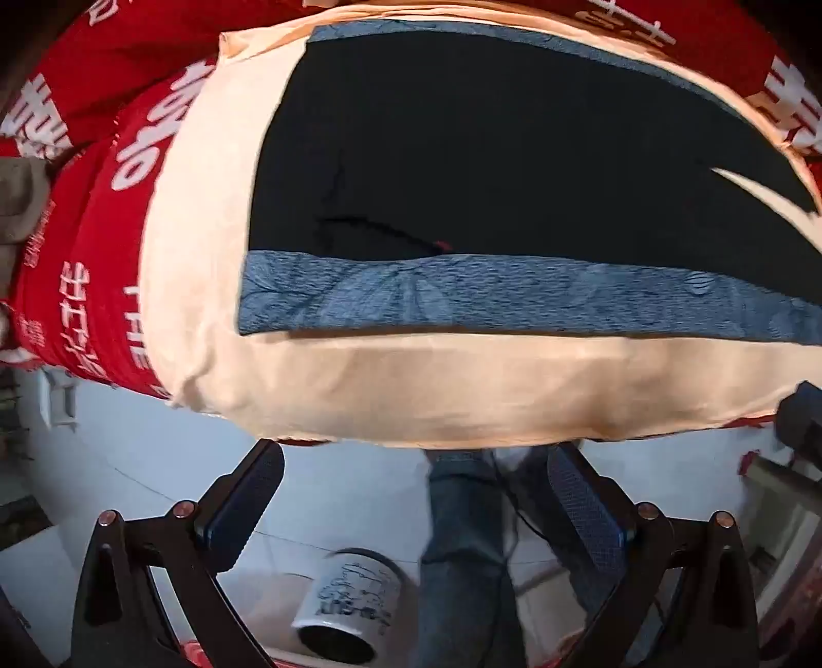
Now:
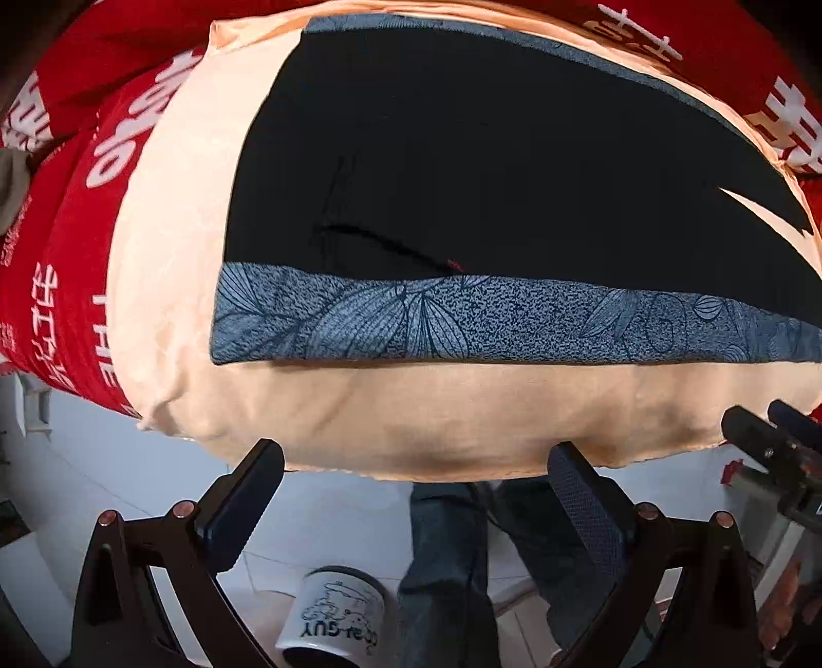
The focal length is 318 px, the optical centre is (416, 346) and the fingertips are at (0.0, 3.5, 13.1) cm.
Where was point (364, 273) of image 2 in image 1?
[364, 255]
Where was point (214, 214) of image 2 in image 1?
[236, 210]
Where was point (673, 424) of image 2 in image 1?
[670, 400]
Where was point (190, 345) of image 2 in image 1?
[218, 322]
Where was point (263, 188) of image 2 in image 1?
[278, 186]
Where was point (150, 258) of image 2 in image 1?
[180, 251]
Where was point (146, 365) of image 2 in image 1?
[177, 345]
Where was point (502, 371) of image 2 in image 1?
[490, 340]
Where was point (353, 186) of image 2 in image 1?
[353, 183]
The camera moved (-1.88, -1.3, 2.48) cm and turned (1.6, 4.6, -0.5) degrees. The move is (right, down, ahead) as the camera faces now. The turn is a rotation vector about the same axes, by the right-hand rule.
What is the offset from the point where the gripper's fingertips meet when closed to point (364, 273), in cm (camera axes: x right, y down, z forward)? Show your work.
Same point in image 1: (364, 255)
Lens distortion: small
Without the rotation = (364, 255) rotated by (-1.6, -4.6, 0.5) degrees = (339, 263)
Shift in x = 339 - 364 = -25 px
Pixels from centre = 339 - 416 = -77 px
Depth = (focal length · move right - pixels from centre · move ahead) / shift = (318 · (-1.88) - (-77) · 2.48) / (-25) = (-597.84 - (-190.96)) / (-25) = -406.88 / (-25) = 16.3 cm
Right of the camera = (x - centre x) · depth / focal length = (364 - 416) · 16.3 / 318 = -2.7 cm
Down from the camera = (y - centre y) · depth / focal length = (273 - 346) · 16.3 / 318 = -3.7 cm
Offset = (right, down, depth) - fingertips = (-2.7, -3.7, 16.3) - (0.0, 3.5, 13.1) = (-2.7, -7.2, 3.2) cm
Between the fingers? no
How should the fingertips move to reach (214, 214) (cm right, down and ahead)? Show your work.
Same point in image 1: (236, 210)
Lens distortion: too large to triangulate
Depth by eye ≈ 17.5 cm
Right of the camera ≈ -14.2 cm
Down from the camera ≈ -9.2 cm
Offset = (right, down, depth) - fingertips = (-14.2, -9.2, 17.5) - (0.0, 3.5, 13.1) = (-14.2, -12.7, 4.4) cm
Between the fingers? no
